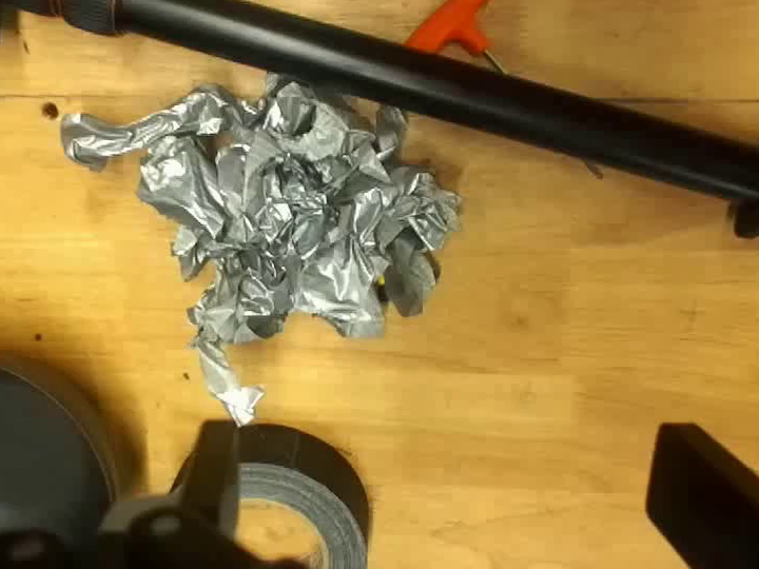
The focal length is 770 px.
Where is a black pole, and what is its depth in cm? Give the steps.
Location: (167, 11)
Edge pixels: (444, 119), (460, 62)
Span in the image = √((460 - 444)² + (119 - 62)²) = 59 px
True span ≈ 2.6 cm
Depth = focal length · true span / span in the image = 770 · 2.6 / 59 = 33.9 cm
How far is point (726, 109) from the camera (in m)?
0.385
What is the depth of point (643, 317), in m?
0.428
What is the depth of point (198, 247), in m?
0.426
